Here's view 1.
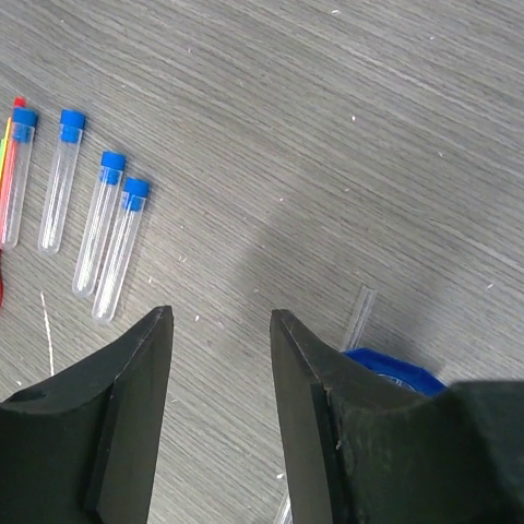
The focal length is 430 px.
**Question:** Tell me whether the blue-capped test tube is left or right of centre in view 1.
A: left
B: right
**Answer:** A

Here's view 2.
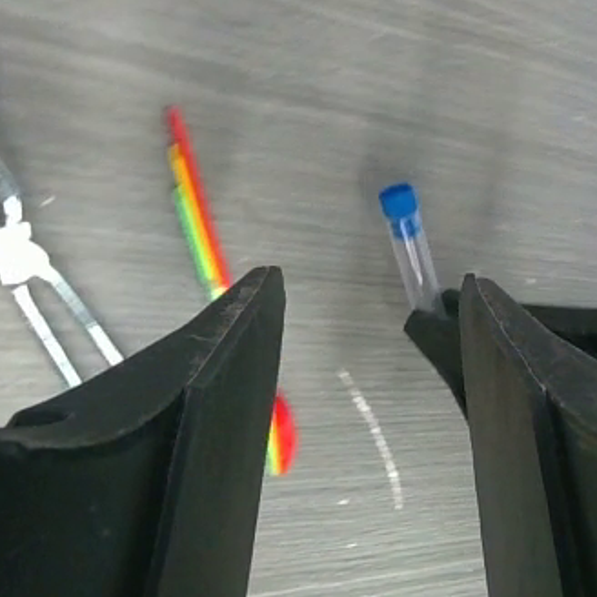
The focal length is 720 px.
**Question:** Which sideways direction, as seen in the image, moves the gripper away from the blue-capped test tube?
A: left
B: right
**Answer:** A

